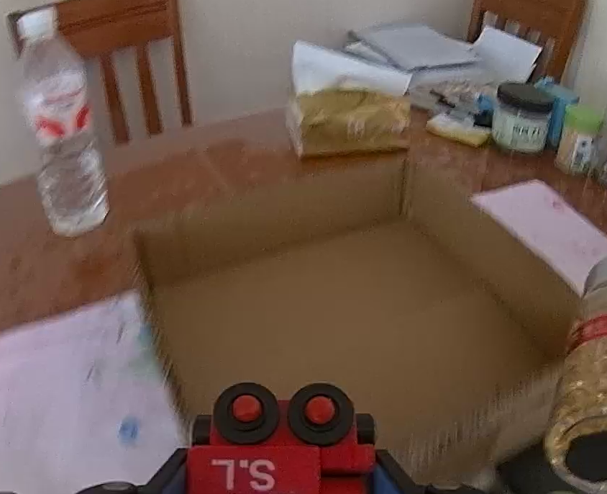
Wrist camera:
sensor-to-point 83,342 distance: 37.9 cm
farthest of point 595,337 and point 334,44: Point 334,44
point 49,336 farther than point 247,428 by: 24.9 cm
